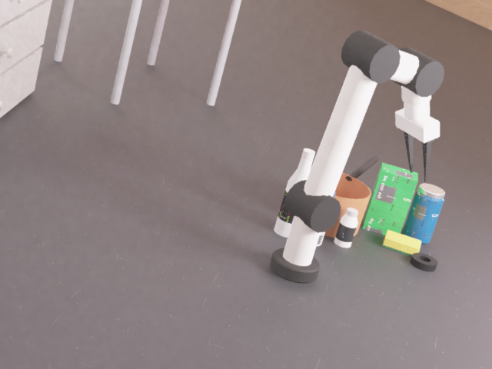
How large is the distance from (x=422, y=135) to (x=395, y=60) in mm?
261

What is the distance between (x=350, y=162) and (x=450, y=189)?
331mm

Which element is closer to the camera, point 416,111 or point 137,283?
point 137,283

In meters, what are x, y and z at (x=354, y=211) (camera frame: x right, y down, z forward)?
(0.281, 0.068, 2.854)

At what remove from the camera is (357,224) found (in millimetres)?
2857

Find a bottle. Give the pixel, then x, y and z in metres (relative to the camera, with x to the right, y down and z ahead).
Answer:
(347,228), at (0.260, 0.114, 2.850)

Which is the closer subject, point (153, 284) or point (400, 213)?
point (153, 284)

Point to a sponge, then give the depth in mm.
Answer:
[401,243], 2921 mm

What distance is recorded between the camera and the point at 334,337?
7.844ft

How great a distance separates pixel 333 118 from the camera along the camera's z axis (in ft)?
8.24

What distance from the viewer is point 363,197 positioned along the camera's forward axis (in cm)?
300.8

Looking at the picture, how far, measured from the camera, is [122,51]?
340.5 centimetres

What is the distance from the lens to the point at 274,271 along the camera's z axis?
2610mm

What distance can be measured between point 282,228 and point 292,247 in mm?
232

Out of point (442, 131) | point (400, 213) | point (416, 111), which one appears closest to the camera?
point (416, 111)

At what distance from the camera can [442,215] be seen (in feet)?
10.78

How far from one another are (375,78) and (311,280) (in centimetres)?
50.6

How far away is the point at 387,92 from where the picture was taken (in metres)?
4.47

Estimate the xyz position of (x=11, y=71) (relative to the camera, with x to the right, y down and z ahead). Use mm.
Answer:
(-646, -310, 3045)
